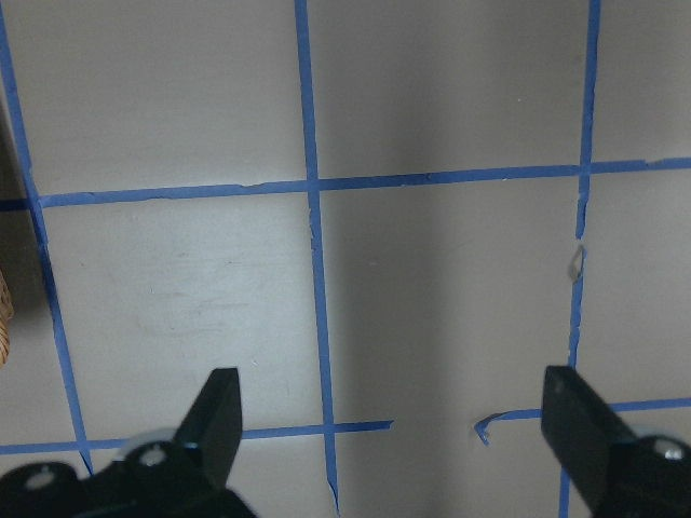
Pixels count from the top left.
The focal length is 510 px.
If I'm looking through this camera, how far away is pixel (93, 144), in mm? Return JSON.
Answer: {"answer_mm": 418}
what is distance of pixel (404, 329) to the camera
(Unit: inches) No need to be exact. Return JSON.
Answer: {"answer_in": 18}
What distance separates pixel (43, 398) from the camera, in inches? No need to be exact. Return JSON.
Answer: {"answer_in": 19}
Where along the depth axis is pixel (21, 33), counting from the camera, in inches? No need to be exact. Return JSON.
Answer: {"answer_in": 16}
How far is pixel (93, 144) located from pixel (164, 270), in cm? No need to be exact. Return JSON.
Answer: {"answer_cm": 12}
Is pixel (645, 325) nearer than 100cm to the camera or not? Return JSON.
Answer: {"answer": true}
